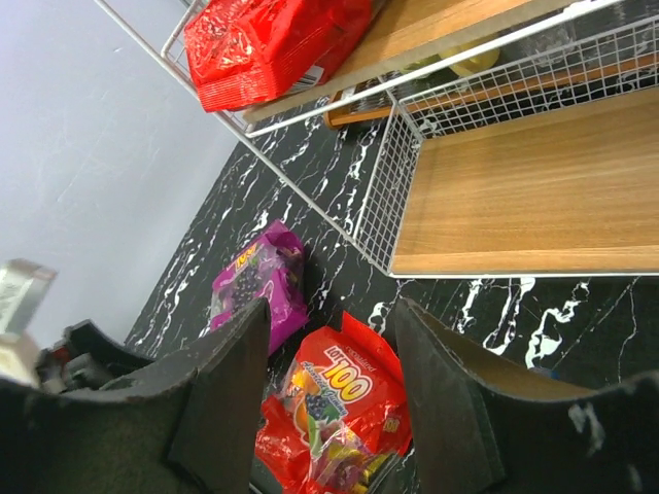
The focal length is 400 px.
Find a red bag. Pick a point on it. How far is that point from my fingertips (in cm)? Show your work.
Where the fingertips would meet: pixel (328, 304), depth ≈ 14.9 cm
Red bag: pixel (337, 419), depth ≈ 33.4 cm
Ahead = object depth − fingertip depth = 33.4 − 14.9 = 18.5 cm
Right of the fingertips ≈ 0.5 cm
Down from the fingertips ≈ 12.0 cm
Straight-line distance = √(ahead² + right² + down²) = √(18.5² + 0.5² + 12.0²) = 22.1 cm
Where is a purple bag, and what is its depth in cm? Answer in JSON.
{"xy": [266, 272], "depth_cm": 50.6}
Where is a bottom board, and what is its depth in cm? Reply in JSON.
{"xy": [552, 190], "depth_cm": 38.3}
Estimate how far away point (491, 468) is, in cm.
6.3
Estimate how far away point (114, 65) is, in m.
0.76
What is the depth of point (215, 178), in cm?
87.7
